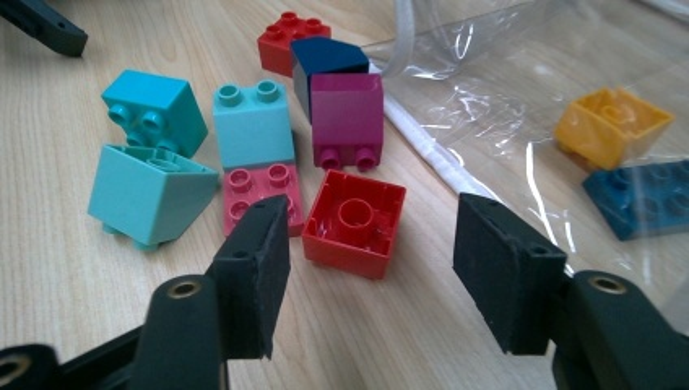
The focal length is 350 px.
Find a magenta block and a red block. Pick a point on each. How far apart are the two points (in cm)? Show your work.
Magenta block: pixel (345, 93), depth ≈ 15.2 cm
Red block: pixel (353, 221), depth ≈ 14.1 cm
Offset across the image ≈ 5.4 cm
Depth offset = 15.2 - 14.1 = 1.1 cm
Distance = sqrt(offset across the image^2 + depth offset^2) = sqrt(5.4^2 + 1.1^2) = 5.5 cm
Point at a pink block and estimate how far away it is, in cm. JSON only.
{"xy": [249, 184], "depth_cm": 14.7}
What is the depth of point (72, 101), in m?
0.191
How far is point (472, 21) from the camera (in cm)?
24.7
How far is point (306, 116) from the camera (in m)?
0.188
